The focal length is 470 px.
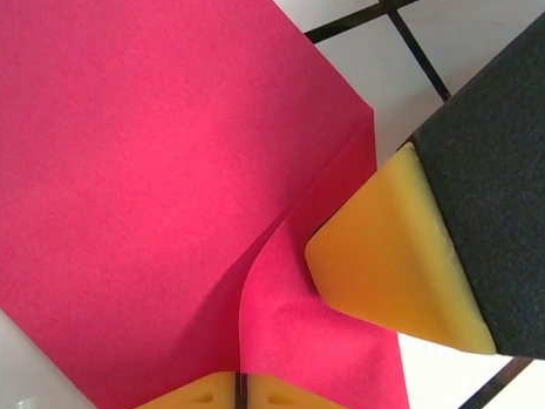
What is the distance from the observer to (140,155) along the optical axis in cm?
10.2

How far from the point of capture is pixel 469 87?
69 mm

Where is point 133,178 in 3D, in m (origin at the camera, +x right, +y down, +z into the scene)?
(-0.031, -0.006, 0.100)

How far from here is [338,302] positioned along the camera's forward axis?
9.9cm

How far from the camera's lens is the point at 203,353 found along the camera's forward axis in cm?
9.5

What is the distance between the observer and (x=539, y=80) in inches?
2.58

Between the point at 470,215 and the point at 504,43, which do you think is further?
the point at 504,43

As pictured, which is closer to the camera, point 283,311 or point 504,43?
point 283,311

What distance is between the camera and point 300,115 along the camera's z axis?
119mm

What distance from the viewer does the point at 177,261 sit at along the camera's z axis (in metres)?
0.099

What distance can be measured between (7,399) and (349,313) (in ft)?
0.226

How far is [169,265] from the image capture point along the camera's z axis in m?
0.098

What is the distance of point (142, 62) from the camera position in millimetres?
108

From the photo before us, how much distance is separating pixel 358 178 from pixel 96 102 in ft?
0.214

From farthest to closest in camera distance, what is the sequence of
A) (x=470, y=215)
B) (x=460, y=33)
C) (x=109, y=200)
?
1. (x=460, y=33)
2. (x=109, y=200)
3. (x=470, y=215)

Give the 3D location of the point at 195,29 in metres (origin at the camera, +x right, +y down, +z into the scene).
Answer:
(-0.019, -0.043, 0.115)

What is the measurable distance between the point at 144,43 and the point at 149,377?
76 mm

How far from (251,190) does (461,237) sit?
0.051 metres

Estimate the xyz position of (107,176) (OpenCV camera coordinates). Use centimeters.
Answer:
(-3.6, -0.6, 9.8)

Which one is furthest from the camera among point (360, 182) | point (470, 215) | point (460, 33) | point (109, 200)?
point (460, 33)

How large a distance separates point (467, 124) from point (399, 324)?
3.6 centimetres

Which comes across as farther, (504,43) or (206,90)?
(504,43)

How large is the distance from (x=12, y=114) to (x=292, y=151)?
0.064 m
